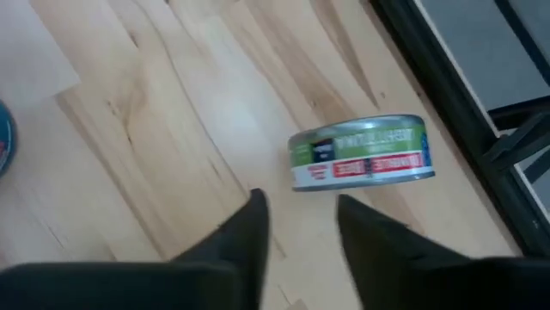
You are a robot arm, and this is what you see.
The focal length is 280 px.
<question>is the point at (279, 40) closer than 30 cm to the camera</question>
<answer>yes</answer>
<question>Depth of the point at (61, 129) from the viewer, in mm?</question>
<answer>approx. 184 mm</answer>
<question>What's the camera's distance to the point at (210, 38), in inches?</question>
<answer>approx. 8.2 in</answer>
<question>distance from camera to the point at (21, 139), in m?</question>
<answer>approx. 0.179 m</answer>
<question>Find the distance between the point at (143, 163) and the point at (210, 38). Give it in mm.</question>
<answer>approx. 103 mm</answer>
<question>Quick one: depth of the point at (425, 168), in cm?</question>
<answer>approx. 13.2 cm</answer>
